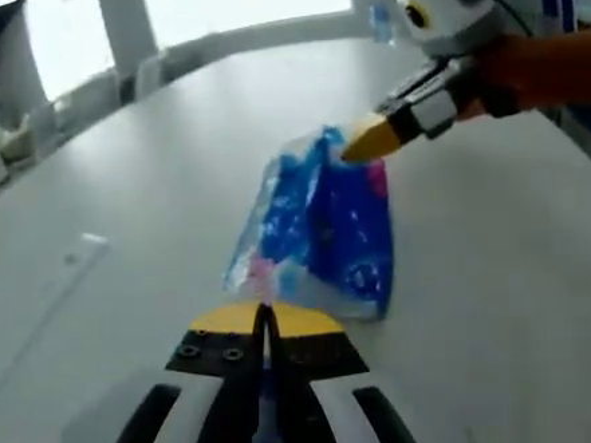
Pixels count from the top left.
please estimate depth for the blue plastic bag located at (322, 221)
Answer: about 18.5 centimeters
Quick one: depth of the white desk located at (132, 204)?
Answer: about 29.8 centimeters
What's the z-distance of the surface at (169, 175) from the camera?
Answer: about 33.7 centimeters
Would you say the surface at (377, 265) or the surface at (387, 71) is farther from the camera?
Answer: the surface at (387, 71)
Please tell me whether the surface at (141, 353) or the surface at (224, 248) is farther from the camera.
Answer: the surface at (224, 248)
Say the depth of the surface at (178, 340).
Answer: about 16.0 centimeters
What's the length of the vector from the blue plastic bag located at (322, 221) to the white desk located at (132, 204)?
Answer: about 24.0 centimeters
Depth of the surface at (82, 249) from the viewer?
Answer: about 23.9 centimeters
